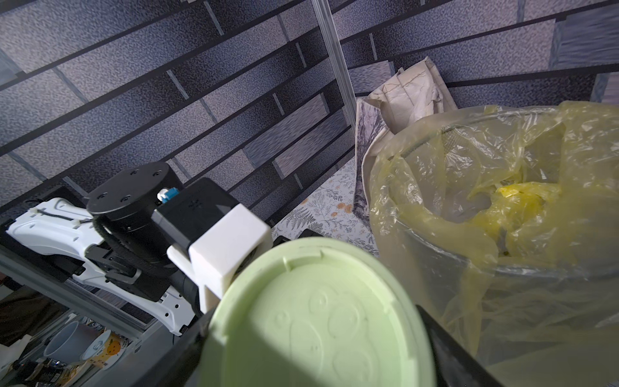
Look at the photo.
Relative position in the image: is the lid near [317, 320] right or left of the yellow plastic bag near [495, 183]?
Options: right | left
left
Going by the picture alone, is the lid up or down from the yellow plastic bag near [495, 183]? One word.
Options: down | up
down
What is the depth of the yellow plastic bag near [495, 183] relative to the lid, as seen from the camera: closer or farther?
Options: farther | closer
farther
